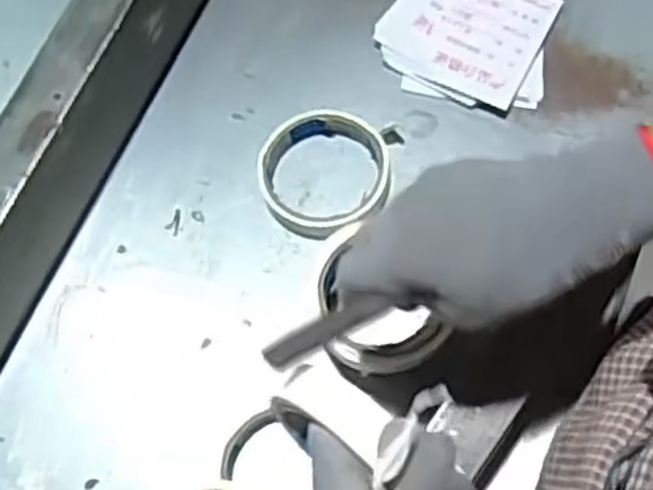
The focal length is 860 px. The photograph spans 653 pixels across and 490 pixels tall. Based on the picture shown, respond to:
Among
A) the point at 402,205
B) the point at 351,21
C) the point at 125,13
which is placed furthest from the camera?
the point at 351,21

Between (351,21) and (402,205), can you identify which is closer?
(402,205)

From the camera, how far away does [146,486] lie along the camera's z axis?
1.790ft

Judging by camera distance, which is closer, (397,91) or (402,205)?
(402,205)

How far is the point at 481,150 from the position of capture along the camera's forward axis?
23.91 inches

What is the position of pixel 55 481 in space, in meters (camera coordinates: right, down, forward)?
(-0.168, 0.149, 0.553)

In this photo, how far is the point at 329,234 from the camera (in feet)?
1.948

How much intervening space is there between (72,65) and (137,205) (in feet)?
0.334

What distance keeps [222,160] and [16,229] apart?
0.145 m

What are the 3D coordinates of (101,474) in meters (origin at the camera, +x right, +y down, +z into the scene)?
(-0.140, 0.145, 0.552)

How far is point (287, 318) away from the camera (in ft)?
1.903

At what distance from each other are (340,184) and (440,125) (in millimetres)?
84

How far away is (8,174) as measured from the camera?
1.794ft

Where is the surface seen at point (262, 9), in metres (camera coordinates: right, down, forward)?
(-0.046, -0.173, 0.657)

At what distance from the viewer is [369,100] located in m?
0.628

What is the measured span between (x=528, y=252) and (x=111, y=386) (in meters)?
0.329

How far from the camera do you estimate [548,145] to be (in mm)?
600

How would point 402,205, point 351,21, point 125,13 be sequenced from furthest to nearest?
1. point 351,21
2. point 125,13
3. point 402,205

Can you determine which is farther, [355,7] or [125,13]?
[355,7]

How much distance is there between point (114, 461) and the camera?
1.815 feet

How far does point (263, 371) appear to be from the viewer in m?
0.568

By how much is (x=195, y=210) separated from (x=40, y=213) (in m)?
0.100

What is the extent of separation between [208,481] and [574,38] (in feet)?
1.318
